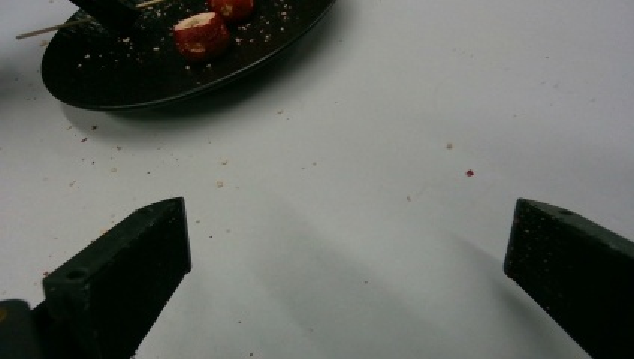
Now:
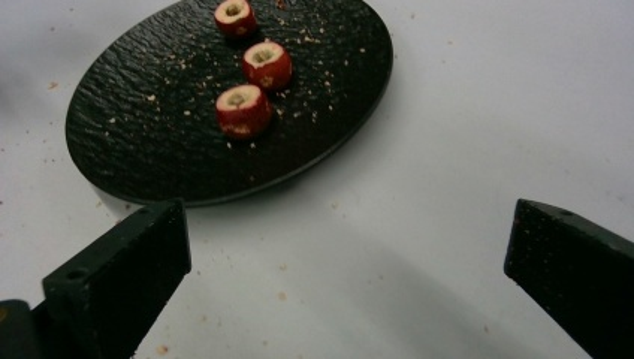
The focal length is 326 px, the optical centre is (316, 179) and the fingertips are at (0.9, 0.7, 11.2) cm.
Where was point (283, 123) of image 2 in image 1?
[239, 47]
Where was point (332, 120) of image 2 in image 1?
[282, 37]
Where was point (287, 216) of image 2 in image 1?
[236, 123]
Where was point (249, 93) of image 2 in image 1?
[206, 17]
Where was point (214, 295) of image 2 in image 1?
[160, 189]
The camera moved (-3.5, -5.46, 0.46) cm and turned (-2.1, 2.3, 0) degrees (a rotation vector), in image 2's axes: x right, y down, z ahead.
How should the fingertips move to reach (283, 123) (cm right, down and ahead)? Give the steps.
Match in image 1: (239, 47)
Lens distortion: small
Without the rotation = (239, 47) rotated by (2.1, -2.3, 0) degrees = (224, 31)
Shift in y = 31 - 123 = -92 px
Pixels from centre = 31 - 179 = -148 px
Depth = (focal length × move down - pixels from centre × move ahead) / shift = (326 × (-5.46) - (-148) × 0.46) / (-92) = (-1779.96 - (-68.08)) / (-92) = -1711.88 / (-92) = 18.6 cm
Right of the camera = (x - centre x) × depth / focal length = (283 - 316) × 18.6 / 326 = -1.9 cm
Down from the camera = (y - centre y) × depth / focal length = (123 - 179) × 18.6 / 326 = -3.2 cm
Offset = (right, down, depth) - fingertips = (-1.9, -3.2, 18.6) - (0.9, 0.7, 11.2) = (-2.8, -3.9, 7.4) cm
Between the fingers? no
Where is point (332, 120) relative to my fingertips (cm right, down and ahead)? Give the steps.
Match in image 1: (282, 37)
Lens distortion: small
Without the rotation = (282, 37) rotated by (2.1, -2.3, 0) degrees = (268, 22)
Shift in y = 22 - 120 = -98 px
Pixels from centre = 22 - 179 = -157 px
Depth = (focal length × move down - pixels from centre × move ahead) / shift = (326 × (-5.46) - (-157) × 0.46) / (-98) = (-1779.96 - (-72.22)) / (-98) = -1707.74 / (-98) = 17.4 cm
Right of the camera = (x - centre x) × depth / focal length = (332 - 316) × 17.4 / 326 = 0.9 cm
Down from the camera = (y - centre y) × depth / focal length = (120 - 179) × 17.4 / 326 = -3.1 cm
Offset = (right, down, depth) - fingertips = (0.9, -3.1, 17.4) - (0.9, 0.7, 11.2) = (0.0, -3.8, 6.2) cm
Between the fingers? no
